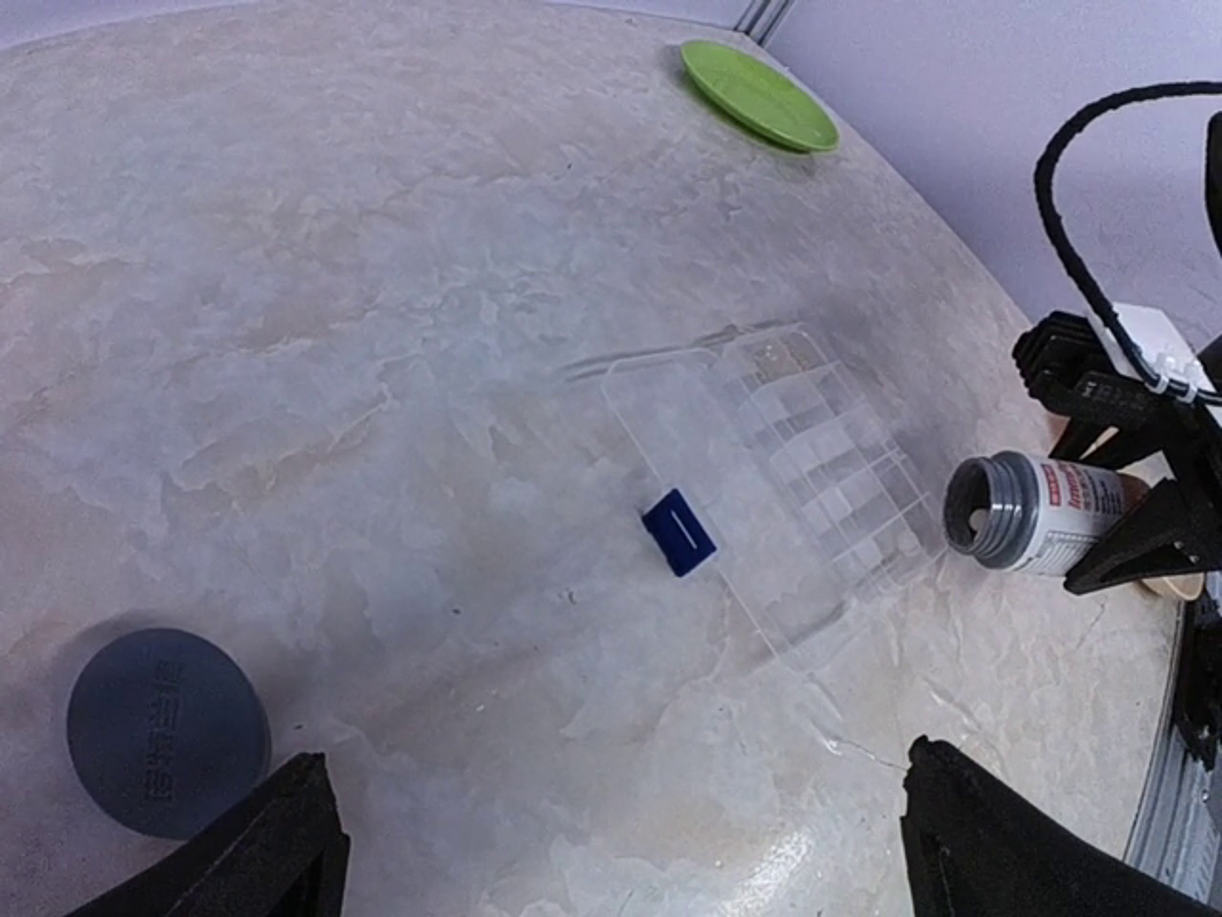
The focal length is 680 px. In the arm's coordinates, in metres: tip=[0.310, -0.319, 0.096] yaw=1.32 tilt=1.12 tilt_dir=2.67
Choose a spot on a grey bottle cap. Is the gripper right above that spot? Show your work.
Grey bottle cap: pixel (168, 705)
Where the gripper would land: (483, 825)
Offset right in the picture ≈ -0.084 m
Offset up in the picture ≈ 0.015 m
Picture right, in the arm's axes = (cos(yaw), sin(yaw)) = (cos(1.32), sin(1.32)) = (0.248, 0.969)
Picture up, in the arm's axes = (-sin(yaw), cos(yaw)) = (-0.969, 0.248)
Move = offset right × picture right + offset up × picture up = -0.084 × (0.248, 0.969) + 0.015 × (-0.969, 0.248) = (-0.035, -0.078) m
Goal = tip + move = (0.310, -0.319) + (-0.035, -0.078) = (0.275, -0.397) m
Length of the move = √((-0.035)² + (-0.078)²) = 0.085 m
Lined up (within 0.02 m)? 0.085 ≥ 0.02, so no
